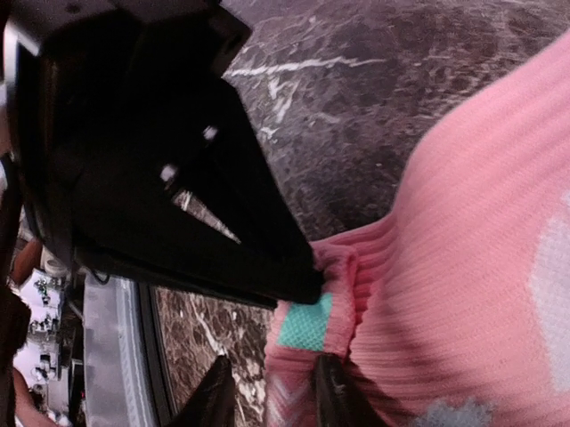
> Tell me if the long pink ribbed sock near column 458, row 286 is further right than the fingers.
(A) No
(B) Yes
B
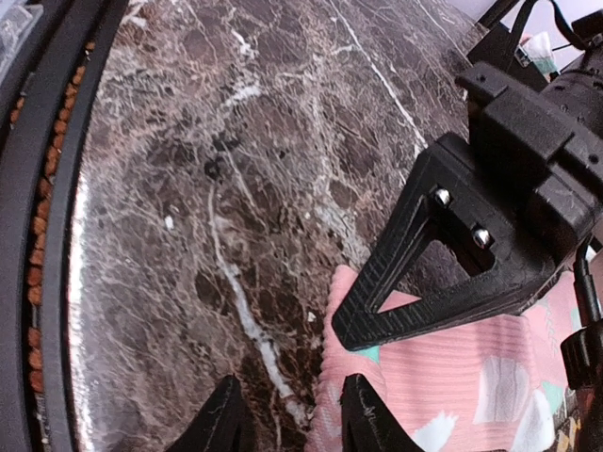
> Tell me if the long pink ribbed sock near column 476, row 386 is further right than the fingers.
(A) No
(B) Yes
B
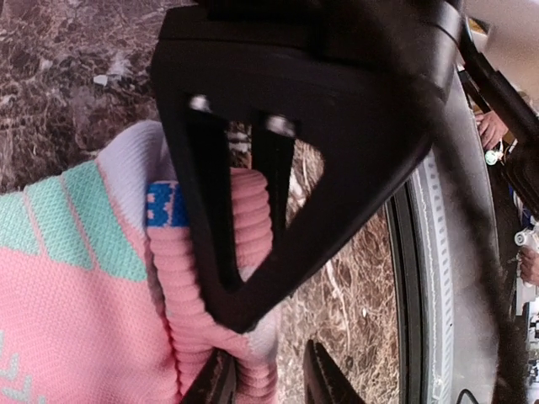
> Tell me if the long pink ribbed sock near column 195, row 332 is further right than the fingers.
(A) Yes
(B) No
B
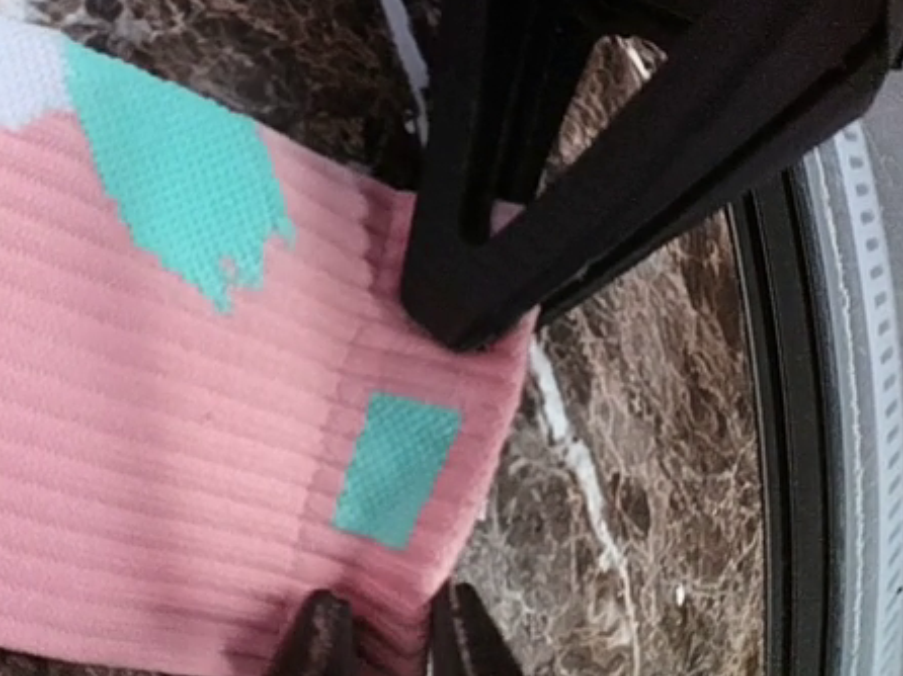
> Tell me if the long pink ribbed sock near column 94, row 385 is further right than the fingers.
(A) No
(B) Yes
A
